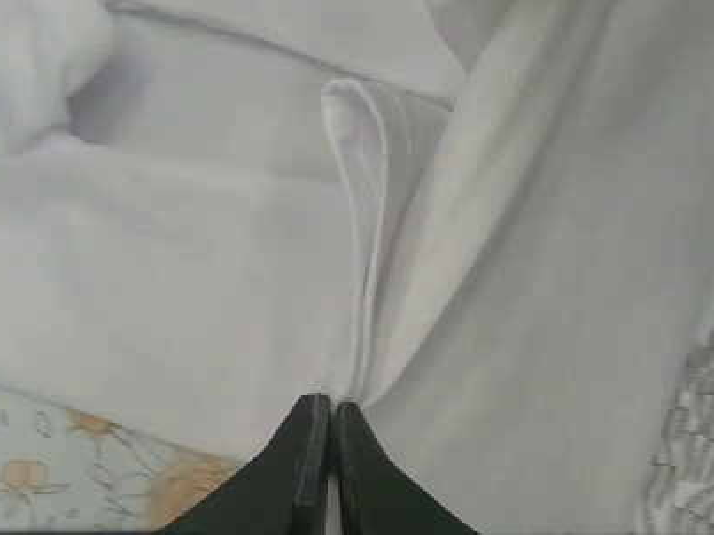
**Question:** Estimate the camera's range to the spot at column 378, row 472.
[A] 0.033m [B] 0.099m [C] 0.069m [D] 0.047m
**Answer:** B

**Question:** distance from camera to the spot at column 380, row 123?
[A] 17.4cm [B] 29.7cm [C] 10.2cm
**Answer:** A

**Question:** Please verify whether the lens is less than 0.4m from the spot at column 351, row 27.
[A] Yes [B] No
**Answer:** A

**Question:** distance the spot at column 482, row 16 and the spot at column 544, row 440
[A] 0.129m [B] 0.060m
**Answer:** A

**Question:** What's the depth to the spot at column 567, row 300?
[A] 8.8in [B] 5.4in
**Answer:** A

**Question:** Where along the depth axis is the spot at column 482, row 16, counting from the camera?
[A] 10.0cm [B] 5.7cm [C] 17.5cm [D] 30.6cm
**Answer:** C

